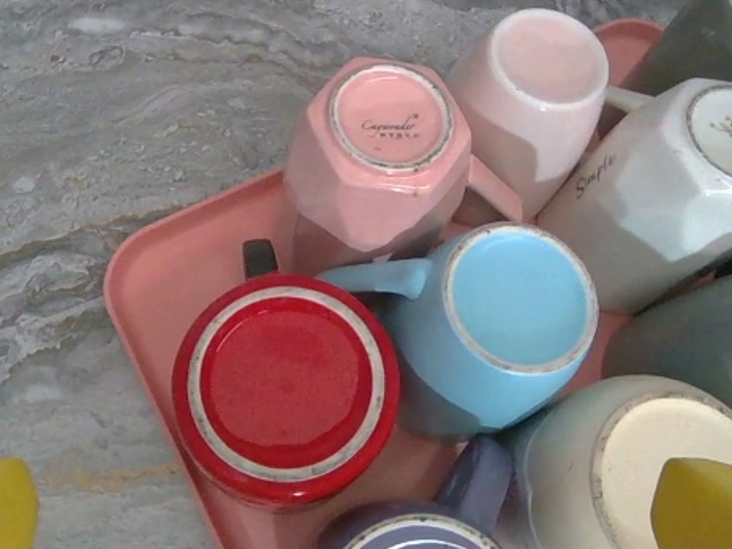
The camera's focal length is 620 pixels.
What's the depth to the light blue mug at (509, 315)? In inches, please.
about 8.7in
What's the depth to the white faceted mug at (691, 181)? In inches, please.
about 9.7in
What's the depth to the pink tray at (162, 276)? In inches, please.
about 12.3in
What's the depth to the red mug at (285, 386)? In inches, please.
about 8.7in
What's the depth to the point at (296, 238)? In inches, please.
about 11.0in
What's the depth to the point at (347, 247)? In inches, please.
about 10.0in
